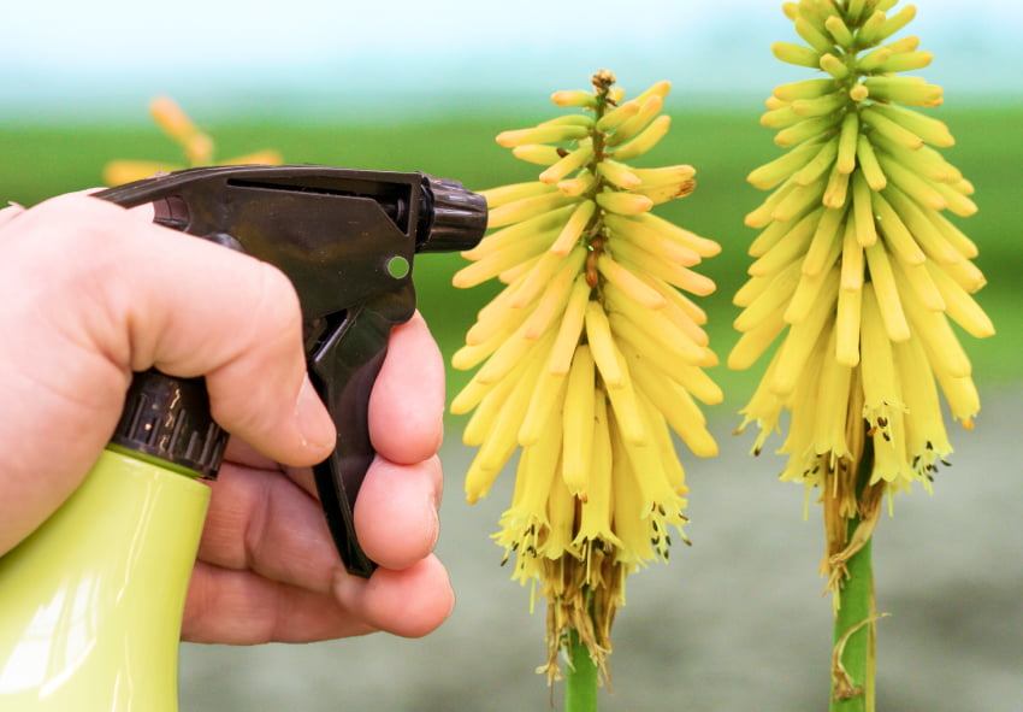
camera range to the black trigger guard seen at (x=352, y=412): 462 millimeters
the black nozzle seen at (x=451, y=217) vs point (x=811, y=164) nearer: the black nozzle seen at (x=451, y=217)
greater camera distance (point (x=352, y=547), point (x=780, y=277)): point (x=780, y=277)
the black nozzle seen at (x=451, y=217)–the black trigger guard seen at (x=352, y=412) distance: 61 millimeters
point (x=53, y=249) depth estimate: 377 millimeters
